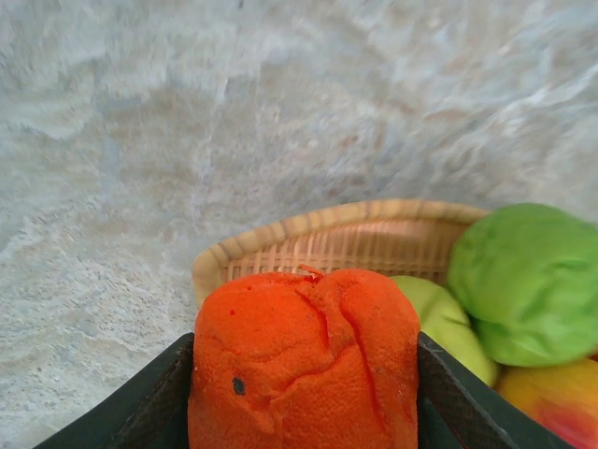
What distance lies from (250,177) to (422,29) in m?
0.154

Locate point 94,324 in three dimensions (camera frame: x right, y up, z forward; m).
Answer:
(-0.104, -0.050, 0.186)

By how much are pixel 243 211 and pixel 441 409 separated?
15.3 cm

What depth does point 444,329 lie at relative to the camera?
14.1 centimetres

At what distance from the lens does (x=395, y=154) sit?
22.5cm

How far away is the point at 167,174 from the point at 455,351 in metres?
0.165

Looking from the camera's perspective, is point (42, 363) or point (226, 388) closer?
point (226, 388)

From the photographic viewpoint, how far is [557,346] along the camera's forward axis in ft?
0.472

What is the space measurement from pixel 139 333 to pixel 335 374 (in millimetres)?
147

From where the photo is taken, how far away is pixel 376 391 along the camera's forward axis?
7.5cm

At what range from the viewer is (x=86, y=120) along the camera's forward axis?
199 mm

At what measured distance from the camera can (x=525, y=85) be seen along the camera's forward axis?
9.75 inches

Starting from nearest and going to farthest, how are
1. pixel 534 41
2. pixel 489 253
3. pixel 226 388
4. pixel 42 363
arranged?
pixel 226 388, pixel 489 253, pixel 42 363, pixel 534 41

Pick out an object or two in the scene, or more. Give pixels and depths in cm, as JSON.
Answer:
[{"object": "green toy fruit", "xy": [528, 282], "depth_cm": 14.2}, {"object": "tan woven plate", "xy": [374, 238], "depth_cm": 19.5}, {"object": "woven fan-shaped plate", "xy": [308, 238], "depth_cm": 18.2}, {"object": "bumpy orange-red toy fruit", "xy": [304, 359], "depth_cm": 7.5}]

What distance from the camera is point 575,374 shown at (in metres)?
0.155

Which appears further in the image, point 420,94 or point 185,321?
point 420,94

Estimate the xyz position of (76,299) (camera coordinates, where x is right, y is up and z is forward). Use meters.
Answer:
(-0.114, -0.038, 0.186)

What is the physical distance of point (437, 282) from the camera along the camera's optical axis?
7.91 inches
